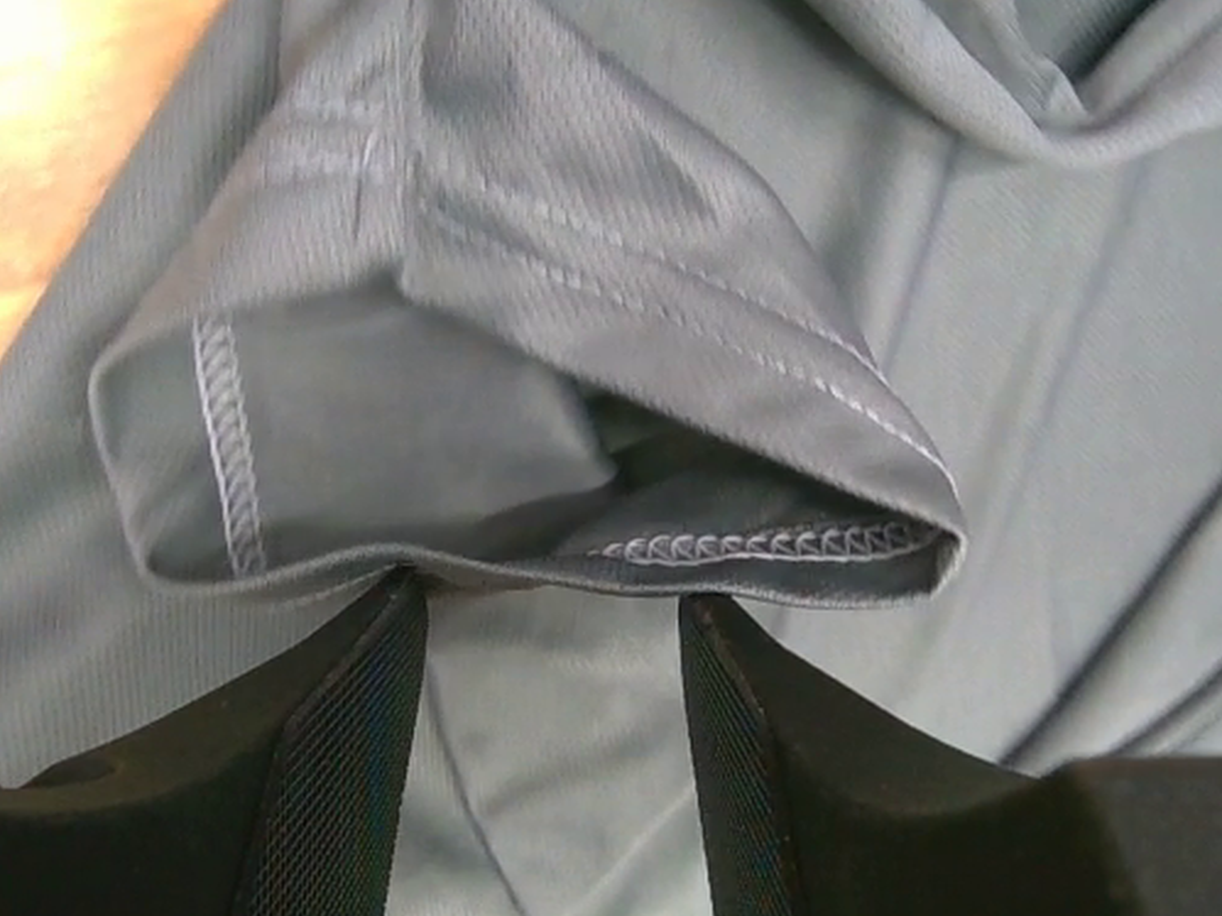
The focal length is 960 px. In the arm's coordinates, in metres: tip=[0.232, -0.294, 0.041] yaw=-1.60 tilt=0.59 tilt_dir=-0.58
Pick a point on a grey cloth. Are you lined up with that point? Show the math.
Grey cloth: pixel (588, 241)
Spot straight below the gripper: (532, 574)
Error right in the picture ≈ 0.004 m
Error up in the picture ≈ 0.055 m
Picture right, in the arm's axes = (cos(yaw), sin(yaw)) = (cos(-1.60), sin(-1.60)) = (-0.029, -1.000)
Picture up, in the arm's axes = (-sin(yaw), cos(yaw)) = (1.000, -0.029)
Move = error right × picture right + error up × picture up = 0.004 × (-0.029, -1.000) + 0.055 × (1.000, -0.029) = (0.055, -0.006) m
New position = tip + move = (0.232, -0.294) + (0.055, -0.006) = (0.287, -0.300) m
Length of the move = √(0.055² + (-0.006)²) = 0.055 m
Lined up (within 0.02 m)? 0.055 ≥ 0.02, so no
